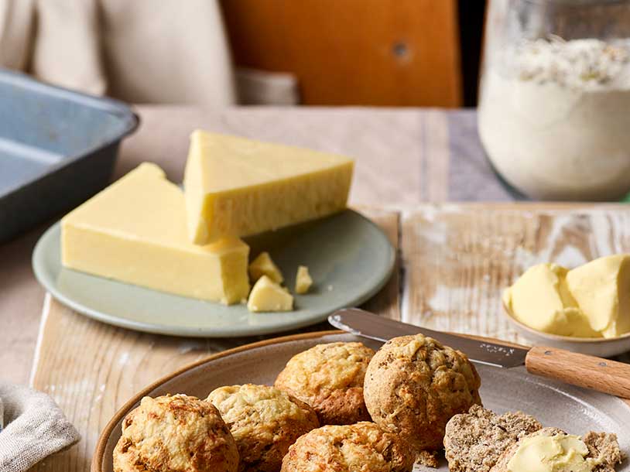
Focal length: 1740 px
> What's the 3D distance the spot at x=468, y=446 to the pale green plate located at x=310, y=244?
30.2 centimetres.
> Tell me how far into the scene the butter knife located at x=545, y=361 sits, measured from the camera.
93.8 centimetres.
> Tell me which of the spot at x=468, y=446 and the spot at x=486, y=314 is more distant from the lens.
The spot at x=486, y=314.
